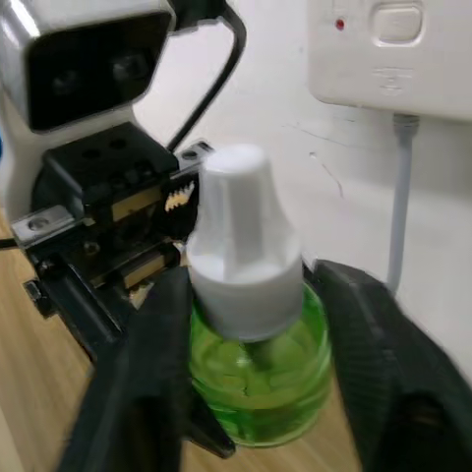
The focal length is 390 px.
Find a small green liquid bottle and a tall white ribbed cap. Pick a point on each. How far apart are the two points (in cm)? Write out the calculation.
Small green liquid bottle: pixel (265, 387), depth ≈ 9.1 cm
Tall white ribbed cap: pixel (244, 248), depth ≈ 7.7 cm
Gap across the image ≈ 3.4 cm
Depth gap = 9.1 − 7.7 = 1.4 cm
Straight-line distance = √(gap across the image² + depth gap²) = √(3.4² + 1.4²) = 3.7 cm
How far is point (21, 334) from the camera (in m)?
0.321
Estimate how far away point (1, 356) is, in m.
0.309
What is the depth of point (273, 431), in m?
0.096
